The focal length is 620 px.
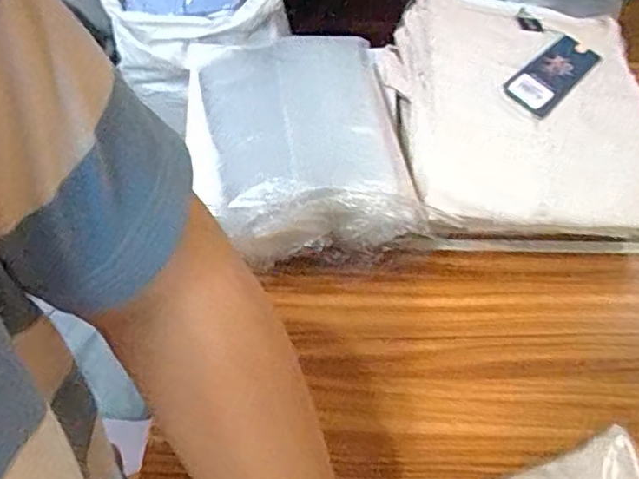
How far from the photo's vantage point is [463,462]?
482 millimetres

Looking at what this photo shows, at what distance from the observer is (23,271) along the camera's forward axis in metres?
0.27

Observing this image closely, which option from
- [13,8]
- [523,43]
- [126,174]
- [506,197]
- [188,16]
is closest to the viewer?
[13,8]

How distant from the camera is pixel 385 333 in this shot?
0.55 m

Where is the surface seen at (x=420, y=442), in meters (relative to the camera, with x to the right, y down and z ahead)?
(0.077, 0.155, 0.491)

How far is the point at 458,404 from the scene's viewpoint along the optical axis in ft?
1.67

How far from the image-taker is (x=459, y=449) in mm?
487

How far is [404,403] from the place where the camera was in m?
0.51

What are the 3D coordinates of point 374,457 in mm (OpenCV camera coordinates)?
(41, 164, 485)

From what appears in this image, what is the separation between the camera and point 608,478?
443 millimetres

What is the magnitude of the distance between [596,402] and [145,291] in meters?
0.38

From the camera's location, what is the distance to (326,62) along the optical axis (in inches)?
25.20

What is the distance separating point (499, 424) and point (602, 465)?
3.01 inches

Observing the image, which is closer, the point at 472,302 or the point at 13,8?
the point at 13,8

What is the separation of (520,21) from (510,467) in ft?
1.38

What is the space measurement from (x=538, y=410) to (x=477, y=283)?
0.12m

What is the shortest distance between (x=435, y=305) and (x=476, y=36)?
10.89 inches

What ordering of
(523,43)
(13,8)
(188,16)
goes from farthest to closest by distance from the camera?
(188,16) → (523,43) → (13,8)

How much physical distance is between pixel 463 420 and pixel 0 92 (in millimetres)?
410

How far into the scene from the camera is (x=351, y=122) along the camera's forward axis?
0.57 m

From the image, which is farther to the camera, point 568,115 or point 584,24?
point 584,24

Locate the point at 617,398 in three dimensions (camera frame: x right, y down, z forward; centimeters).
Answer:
(23.7, 12.5, 51.0)
